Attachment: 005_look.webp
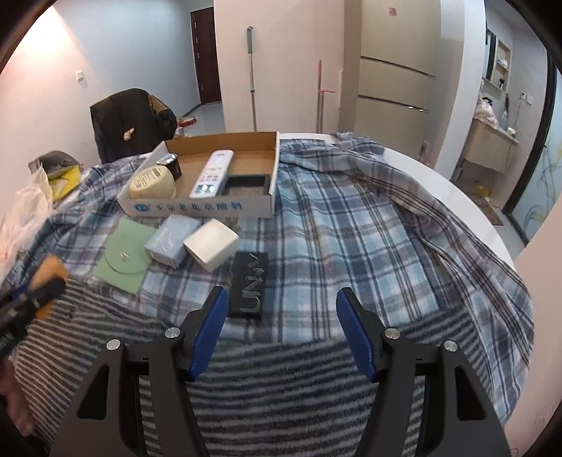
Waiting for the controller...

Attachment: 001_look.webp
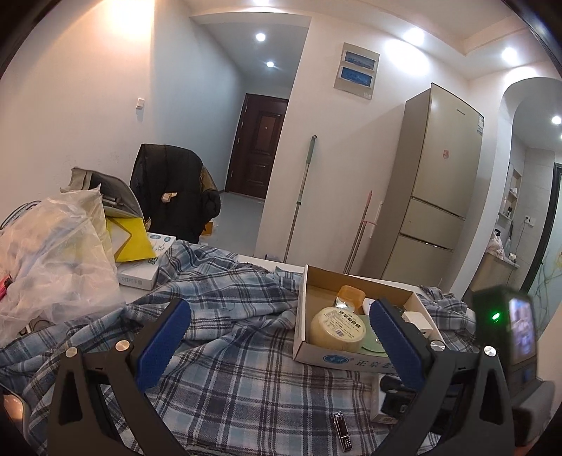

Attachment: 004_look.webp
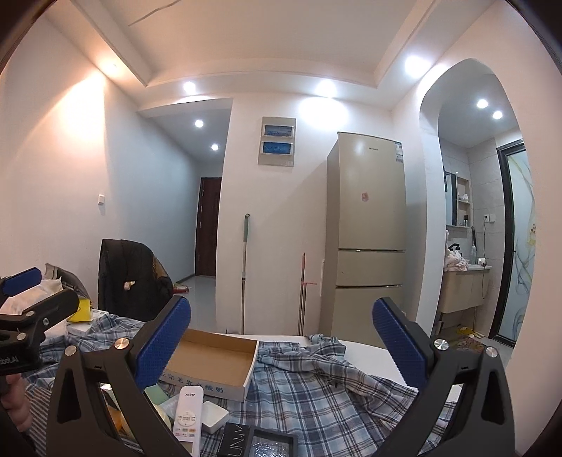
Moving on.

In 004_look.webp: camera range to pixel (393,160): 1.363m.
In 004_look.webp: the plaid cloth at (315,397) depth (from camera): 0.317m.
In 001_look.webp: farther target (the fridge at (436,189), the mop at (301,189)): The mop.
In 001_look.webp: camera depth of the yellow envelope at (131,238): 0.329m.
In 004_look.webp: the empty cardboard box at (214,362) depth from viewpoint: 0.405m.
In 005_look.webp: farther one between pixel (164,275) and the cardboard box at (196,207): The cardboard box at (196,207).
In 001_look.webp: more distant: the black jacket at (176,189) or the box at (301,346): The black jacket.
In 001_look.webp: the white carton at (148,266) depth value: 0.298m.
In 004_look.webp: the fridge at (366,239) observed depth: 1.366m.
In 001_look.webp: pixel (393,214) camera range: 1.397m.
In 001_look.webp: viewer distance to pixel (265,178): 4.241m.
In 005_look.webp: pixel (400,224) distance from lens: 0.265m.
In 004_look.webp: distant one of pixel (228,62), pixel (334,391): Pixel (228,62).
